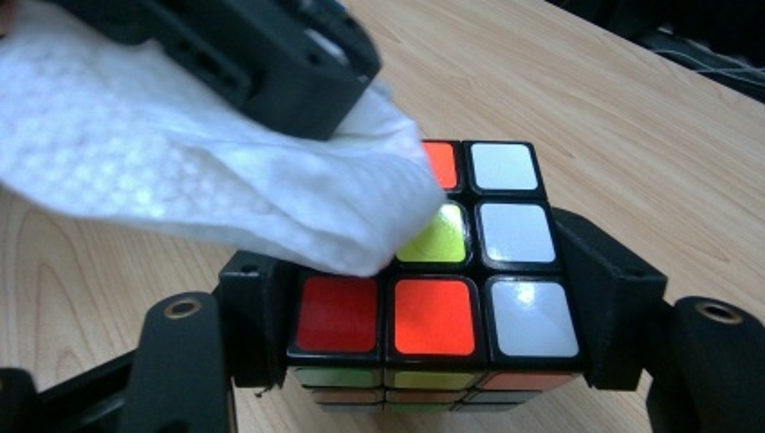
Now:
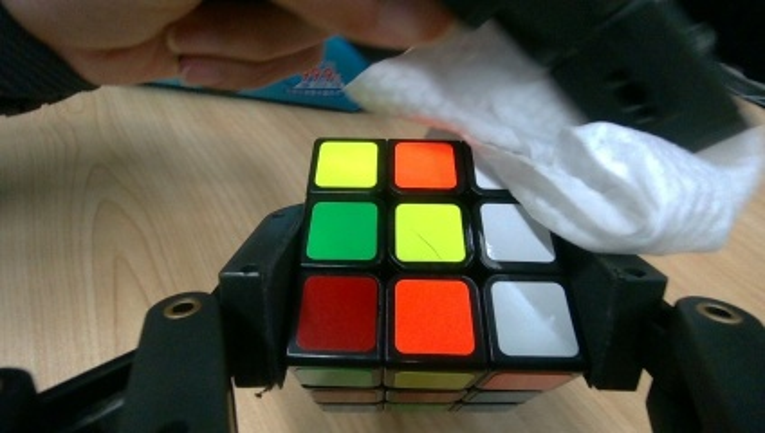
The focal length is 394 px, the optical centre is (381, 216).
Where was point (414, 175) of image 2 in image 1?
hidden
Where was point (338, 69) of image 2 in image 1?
hidden
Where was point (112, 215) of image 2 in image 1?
[39, 224]
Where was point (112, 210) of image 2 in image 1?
[39, 219]
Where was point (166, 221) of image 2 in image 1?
[95, 225]
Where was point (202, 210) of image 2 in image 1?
hidden
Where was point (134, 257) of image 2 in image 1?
[60, 262]
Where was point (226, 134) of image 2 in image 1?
hidden
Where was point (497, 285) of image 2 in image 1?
moved
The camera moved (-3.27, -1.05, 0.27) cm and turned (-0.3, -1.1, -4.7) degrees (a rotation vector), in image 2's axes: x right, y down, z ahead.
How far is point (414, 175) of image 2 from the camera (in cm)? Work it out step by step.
In image 1: hidden, so can't triangulate
Depth by eye ≈ 9.4 cm
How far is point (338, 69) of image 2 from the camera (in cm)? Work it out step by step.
In image 1: hidden, so can't triangulate
Depth by eye ≈ 24.3 cm
